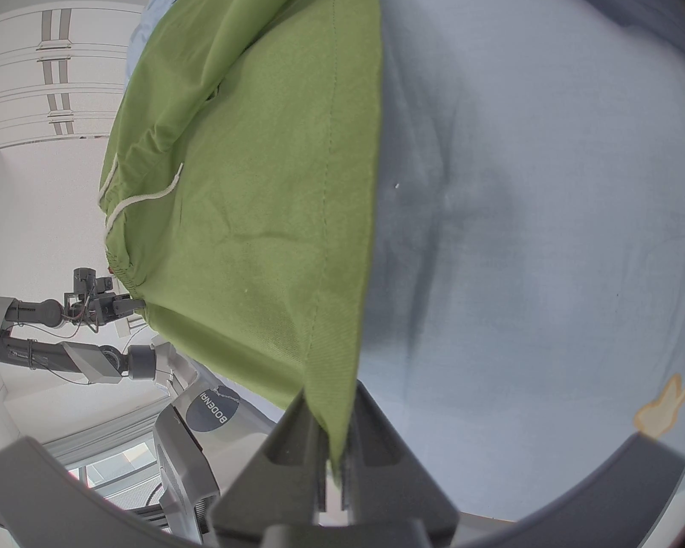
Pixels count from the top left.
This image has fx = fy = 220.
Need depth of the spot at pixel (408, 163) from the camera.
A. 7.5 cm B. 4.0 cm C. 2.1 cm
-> A. 7.5 cm
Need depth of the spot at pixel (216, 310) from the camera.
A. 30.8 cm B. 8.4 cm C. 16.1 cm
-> C. 16.1 cm
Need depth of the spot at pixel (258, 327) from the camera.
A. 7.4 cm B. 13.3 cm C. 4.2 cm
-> B. 13.3 cm
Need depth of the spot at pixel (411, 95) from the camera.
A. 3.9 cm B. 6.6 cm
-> B. 6.6 cm
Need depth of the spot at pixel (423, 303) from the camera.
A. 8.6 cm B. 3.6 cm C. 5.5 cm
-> A. 8.6 cm
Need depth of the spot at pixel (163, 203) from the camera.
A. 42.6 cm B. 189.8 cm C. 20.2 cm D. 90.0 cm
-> C. 20.2 cm
